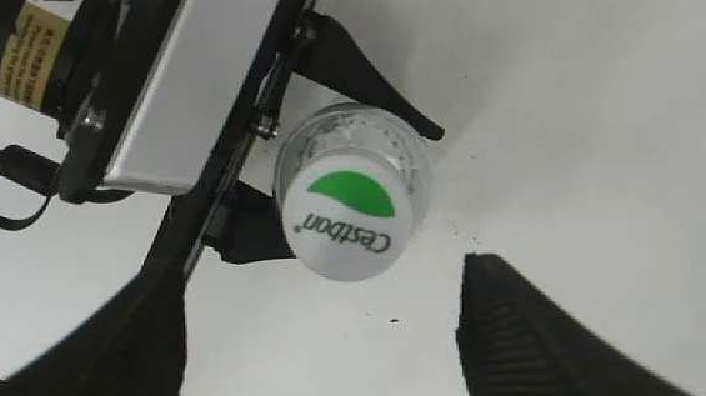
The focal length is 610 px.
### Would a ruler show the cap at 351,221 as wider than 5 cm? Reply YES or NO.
NO.

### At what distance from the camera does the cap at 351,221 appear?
147 mm.

